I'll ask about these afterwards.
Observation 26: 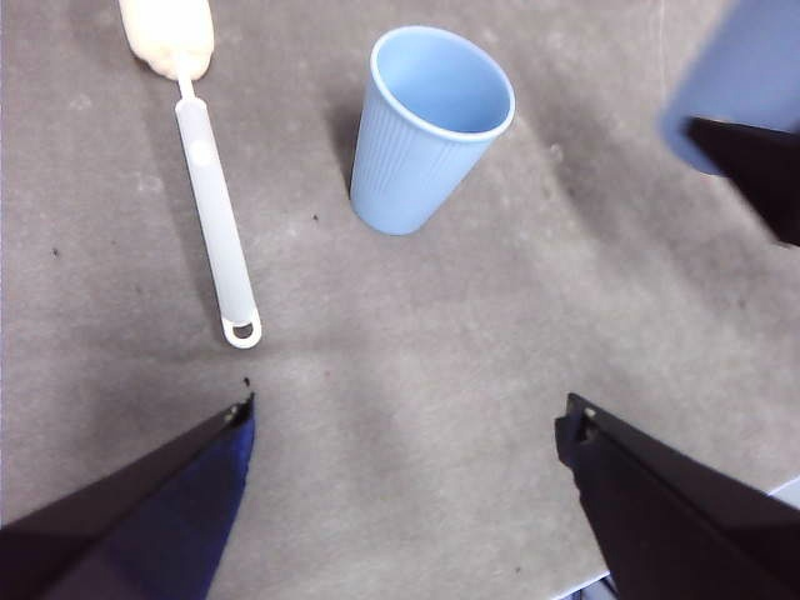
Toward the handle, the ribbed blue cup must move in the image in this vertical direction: down.
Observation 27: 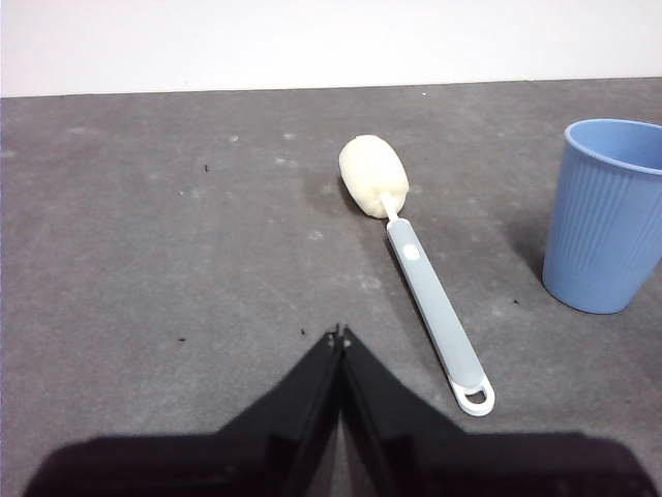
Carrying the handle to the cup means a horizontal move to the right in the frame.
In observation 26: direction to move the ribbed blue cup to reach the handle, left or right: left
